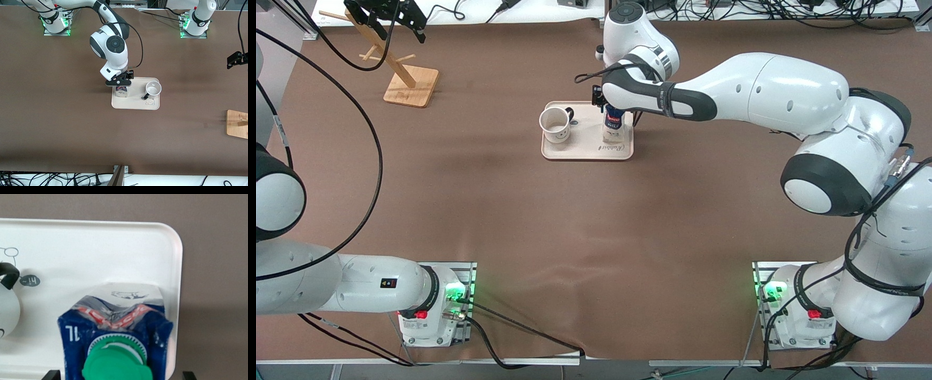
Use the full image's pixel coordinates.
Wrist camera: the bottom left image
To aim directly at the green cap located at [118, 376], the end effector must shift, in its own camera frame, up.
